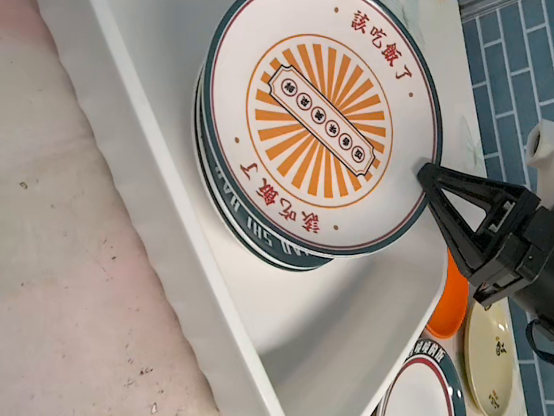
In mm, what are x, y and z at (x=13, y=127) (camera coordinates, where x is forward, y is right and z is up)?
(290, -122, 40)

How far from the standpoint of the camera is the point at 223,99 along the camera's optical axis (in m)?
0.30

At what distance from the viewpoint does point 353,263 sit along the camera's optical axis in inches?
18.19

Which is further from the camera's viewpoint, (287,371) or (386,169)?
(287,371)

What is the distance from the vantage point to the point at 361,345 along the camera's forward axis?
1.303 ft

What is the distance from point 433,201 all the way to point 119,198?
7.60 inches

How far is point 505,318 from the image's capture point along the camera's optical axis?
680mm

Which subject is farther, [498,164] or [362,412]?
[498,164]

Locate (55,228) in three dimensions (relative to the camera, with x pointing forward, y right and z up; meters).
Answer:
(0.298, -0.105, -0.007)

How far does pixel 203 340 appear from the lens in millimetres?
307

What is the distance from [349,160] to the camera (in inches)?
13.22

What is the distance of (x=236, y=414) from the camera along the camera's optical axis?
31.7 centimetres

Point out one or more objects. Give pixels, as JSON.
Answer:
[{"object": "green-rimmed plate", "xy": [274, 255]}]

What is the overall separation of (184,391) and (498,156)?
667 mm

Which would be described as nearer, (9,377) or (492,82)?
(9,377)

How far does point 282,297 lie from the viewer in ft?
1.30

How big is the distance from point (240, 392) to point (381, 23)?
238 mm

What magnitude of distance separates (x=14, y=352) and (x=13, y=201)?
66 mm
